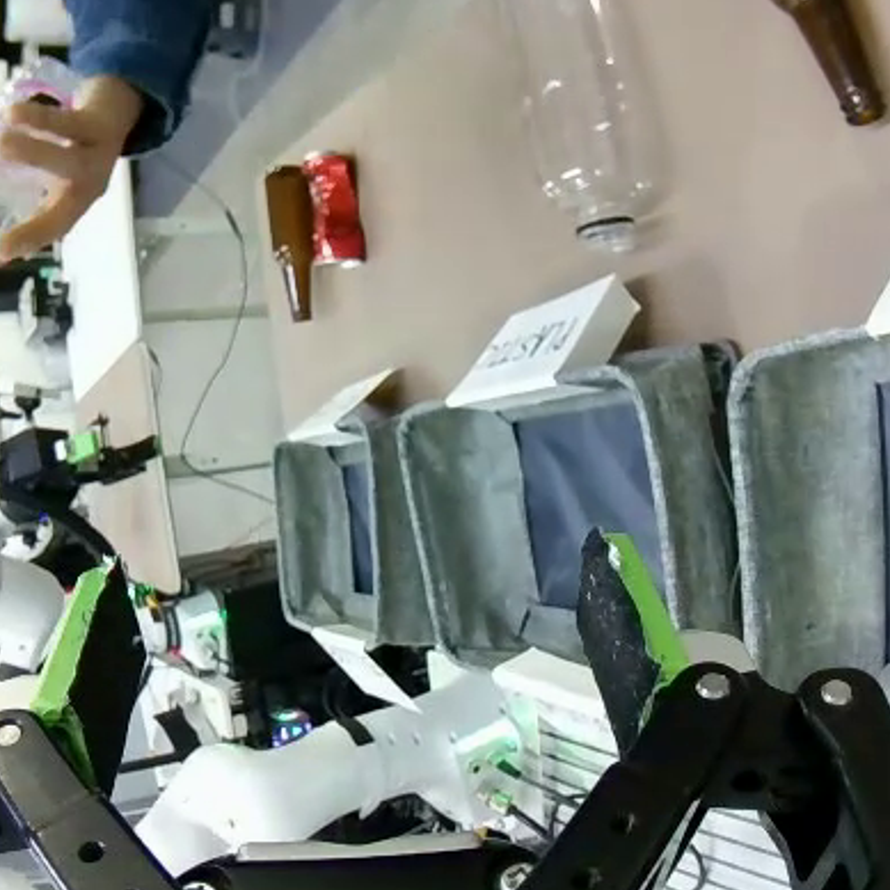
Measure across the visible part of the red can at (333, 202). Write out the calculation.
Physical size ≈ 12.7 cm
Endpoints: (327, 152), (341, 264)
Size in pixels = sqrt((341 - 327)^2 + (264 - 152)^2) = 113 px
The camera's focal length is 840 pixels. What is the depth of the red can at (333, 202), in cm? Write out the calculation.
Depth = focal length * physical size / size in pixels = 840 * 12.7 / 113 = 94.4 cm
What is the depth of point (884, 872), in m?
0.06
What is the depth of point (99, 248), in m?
2.19
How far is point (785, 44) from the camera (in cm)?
41.6
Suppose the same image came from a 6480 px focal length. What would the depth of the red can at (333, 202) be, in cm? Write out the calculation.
Depth = focal length * physical size / size in pixels = 6480 * 12.7 / 113 = 728.3 cm
